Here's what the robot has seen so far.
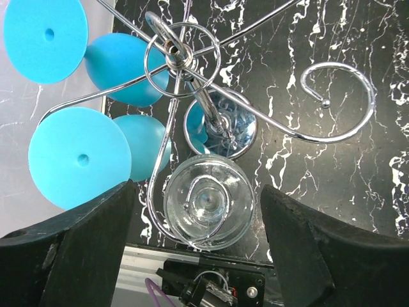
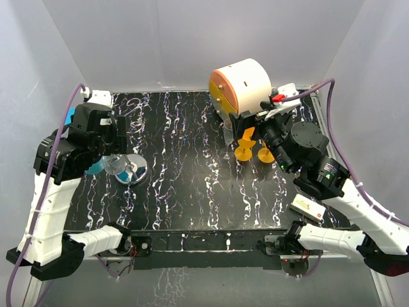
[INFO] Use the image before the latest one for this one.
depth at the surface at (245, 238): 18.8in.
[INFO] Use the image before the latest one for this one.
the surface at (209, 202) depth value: 6.8in.
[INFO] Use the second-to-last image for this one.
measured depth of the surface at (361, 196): 17.5in.
